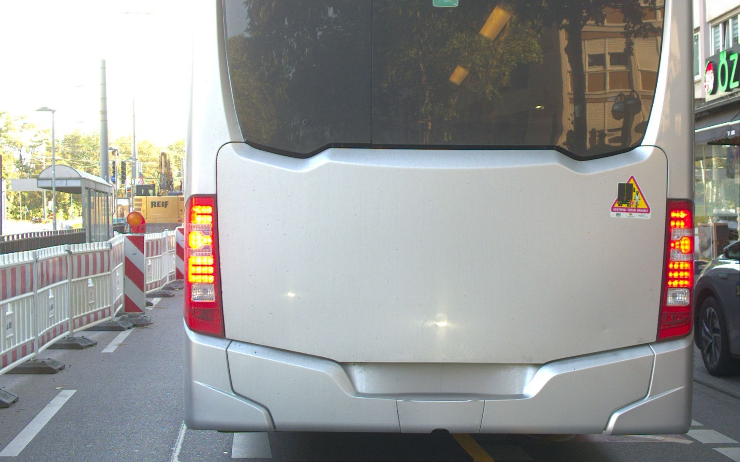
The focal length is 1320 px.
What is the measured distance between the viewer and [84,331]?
47.7 ft

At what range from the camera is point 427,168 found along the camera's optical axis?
6.27 m

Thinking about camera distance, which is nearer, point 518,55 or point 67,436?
point 518,55

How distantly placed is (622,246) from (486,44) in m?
1.15

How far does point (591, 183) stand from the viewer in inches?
247

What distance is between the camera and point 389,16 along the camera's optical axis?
6278 mm

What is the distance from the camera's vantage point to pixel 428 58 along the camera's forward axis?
246 inches

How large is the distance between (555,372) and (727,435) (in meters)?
3.35

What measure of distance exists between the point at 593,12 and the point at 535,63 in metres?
0.37

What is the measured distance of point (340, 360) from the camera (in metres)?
6.27

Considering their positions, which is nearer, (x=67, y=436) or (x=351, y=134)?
(x=351, y=134)

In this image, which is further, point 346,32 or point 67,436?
point 67,436

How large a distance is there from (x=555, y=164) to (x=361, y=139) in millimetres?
928

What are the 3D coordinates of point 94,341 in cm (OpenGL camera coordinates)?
(-296, -124, -1432)

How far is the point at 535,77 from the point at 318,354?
1.67m

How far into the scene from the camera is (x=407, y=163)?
20.5 feet

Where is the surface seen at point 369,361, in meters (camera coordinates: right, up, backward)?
(0.01, -0.64, -6.26)

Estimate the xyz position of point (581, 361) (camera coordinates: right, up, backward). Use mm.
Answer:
(1015, -639, -6265)

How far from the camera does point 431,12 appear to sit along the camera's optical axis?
246 inches

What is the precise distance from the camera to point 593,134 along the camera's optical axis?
20.5 feet

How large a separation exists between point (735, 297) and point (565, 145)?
5.69m
